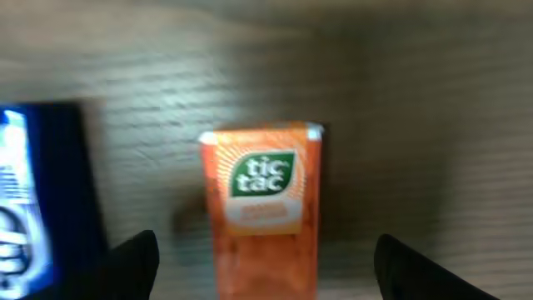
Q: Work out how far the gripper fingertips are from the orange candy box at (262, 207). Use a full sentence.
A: The gap from the gripper tips to the orange candy box at (262, 207) is around 1.9 cm.
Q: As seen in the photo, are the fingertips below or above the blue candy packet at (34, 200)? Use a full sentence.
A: The fingertips appear below the blue candy packet at (34, 200) in the photo.
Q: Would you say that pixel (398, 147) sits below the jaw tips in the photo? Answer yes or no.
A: No.
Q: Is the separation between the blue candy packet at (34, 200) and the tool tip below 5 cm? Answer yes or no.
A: no
